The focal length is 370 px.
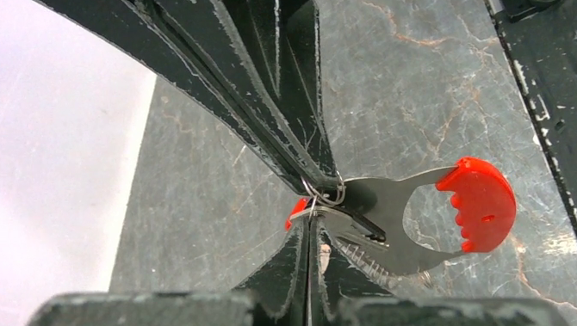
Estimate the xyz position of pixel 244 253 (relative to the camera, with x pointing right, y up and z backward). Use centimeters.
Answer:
(-6.0, -12.5, -51.4)

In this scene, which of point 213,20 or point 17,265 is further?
point 17,265

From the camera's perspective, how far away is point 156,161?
769mm

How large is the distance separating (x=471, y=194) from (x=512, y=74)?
30.1cm

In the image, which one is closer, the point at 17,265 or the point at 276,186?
the point at 276,186

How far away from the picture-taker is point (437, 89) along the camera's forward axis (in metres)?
0.436

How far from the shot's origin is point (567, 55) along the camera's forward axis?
35.8 centimetres

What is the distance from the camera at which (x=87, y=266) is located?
2.285 ft

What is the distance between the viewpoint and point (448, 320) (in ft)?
0.101

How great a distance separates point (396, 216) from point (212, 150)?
21.17 inches

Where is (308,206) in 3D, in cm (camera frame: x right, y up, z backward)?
(0.8, -1.7, -14.6)

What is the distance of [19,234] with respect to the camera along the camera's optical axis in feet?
2.068

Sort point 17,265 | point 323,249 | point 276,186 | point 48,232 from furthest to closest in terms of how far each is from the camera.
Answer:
point 48,232
point 17,265
point 276,186
point 323,249

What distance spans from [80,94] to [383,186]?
81.3 centimetres

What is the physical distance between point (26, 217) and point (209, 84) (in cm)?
67.6

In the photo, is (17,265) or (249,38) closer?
(249,38)

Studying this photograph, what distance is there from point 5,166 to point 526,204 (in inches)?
29.88

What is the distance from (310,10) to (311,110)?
42mm

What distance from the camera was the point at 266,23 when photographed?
5.39 inches

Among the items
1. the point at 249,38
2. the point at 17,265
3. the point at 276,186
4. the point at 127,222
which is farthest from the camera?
the point at 127,222

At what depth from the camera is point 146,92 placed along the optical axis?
92.7 cm

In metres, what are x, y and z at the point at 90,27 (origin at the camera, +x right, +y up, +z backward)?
(-0.059, 0.041, -0.117)

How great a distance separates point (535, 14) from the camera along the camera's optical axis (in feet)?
1.305
